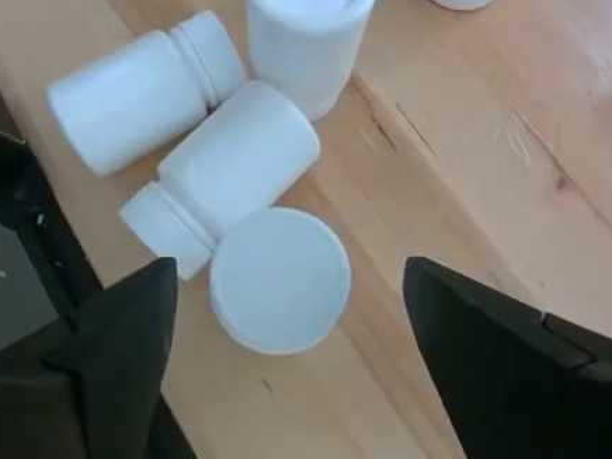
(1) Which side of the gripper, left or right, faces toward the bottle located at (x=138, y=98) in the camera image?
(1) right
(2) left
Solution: 2
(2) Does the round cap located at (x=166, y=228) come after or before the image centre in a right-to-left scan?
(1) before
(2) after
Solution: 2
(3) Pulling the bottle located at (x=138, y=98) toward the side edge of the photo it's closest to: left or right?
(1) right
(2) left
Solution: 2
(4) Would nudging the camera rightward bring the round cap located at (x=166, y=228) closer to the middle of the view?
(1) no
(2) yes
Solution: 1
